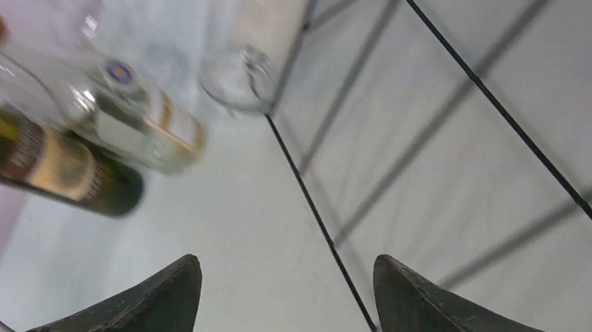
Suppose a robot drags the green bottle at (8,151) a little to the right. Relative to the image, is that away from the centre or toward the centre?
Answer: Toward the centre
If you guide a person sharing the camera's view toward the green bottle at (8,151) by clock directions, with 12 straight ahead, is it closer to 3 o'clock or 9 o'clock?
Answer: 9 o'clock
